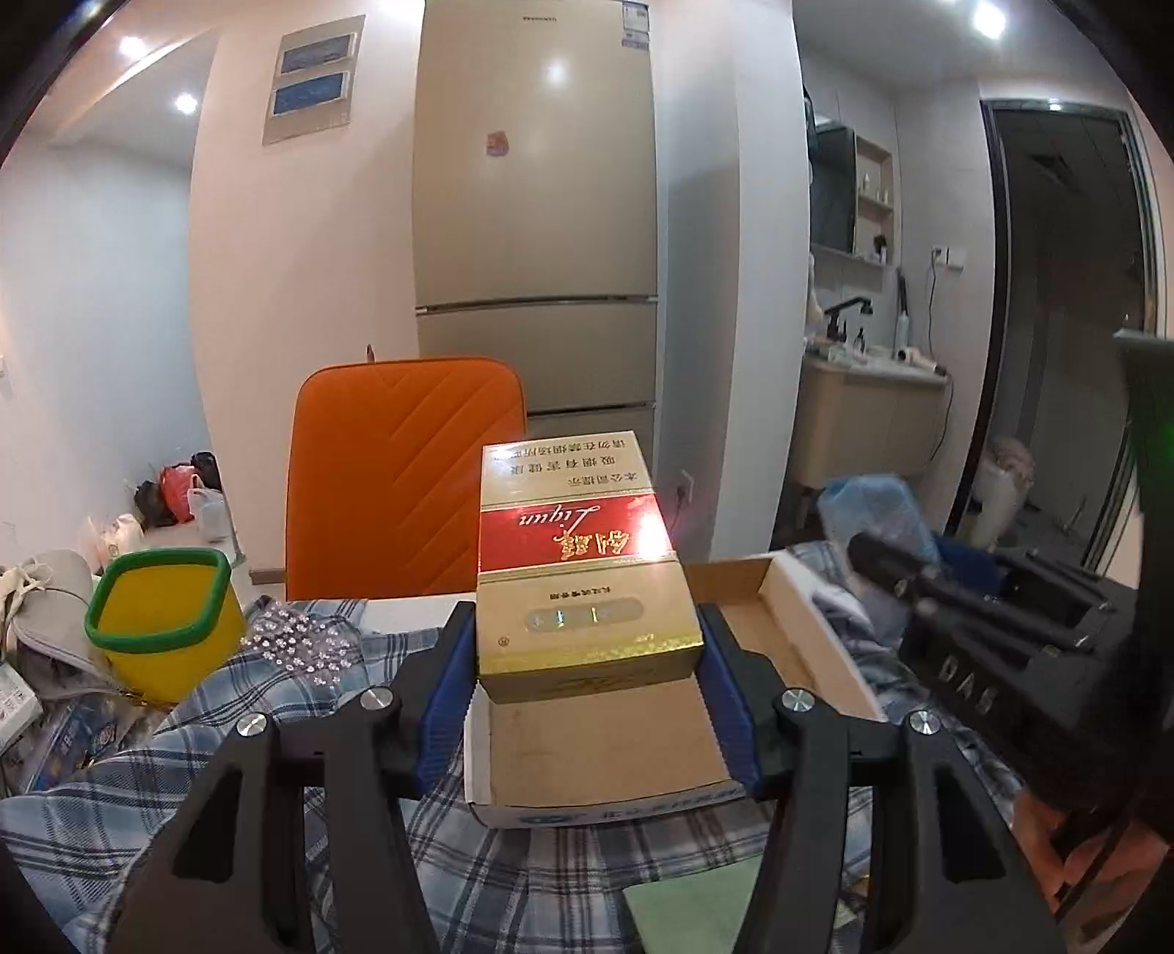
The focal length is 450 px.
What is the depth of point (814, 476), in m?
1.370
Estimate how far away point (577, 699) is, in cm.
28.1
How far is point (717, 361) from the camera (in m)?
1.203
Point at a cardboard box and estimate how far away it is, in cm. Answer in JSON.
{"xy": [585, 604], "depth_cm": 11.1}
